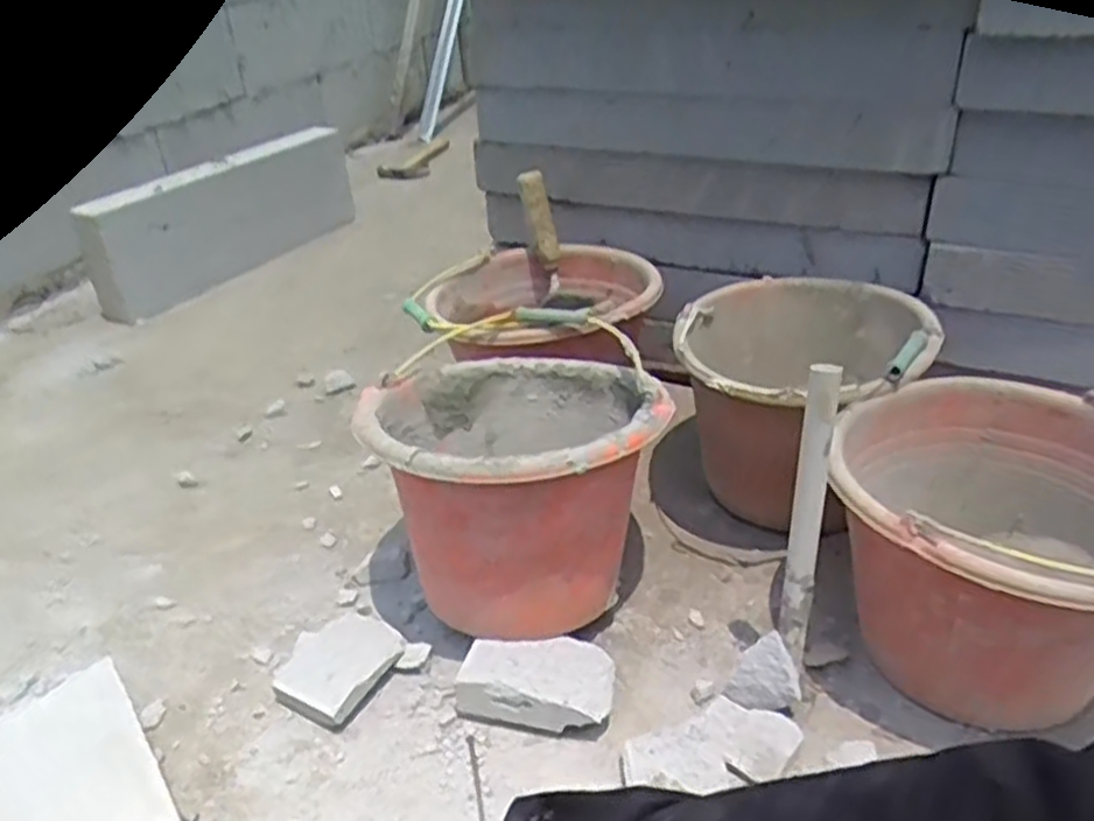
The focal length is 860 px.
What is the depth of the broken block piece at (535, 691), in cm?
75.4
